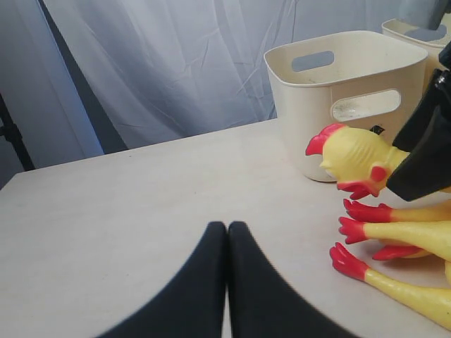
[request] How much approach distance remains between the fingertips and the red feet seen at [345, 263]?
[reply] around 16.5 cm
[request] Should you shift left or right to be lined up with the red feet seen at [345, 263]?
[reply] right
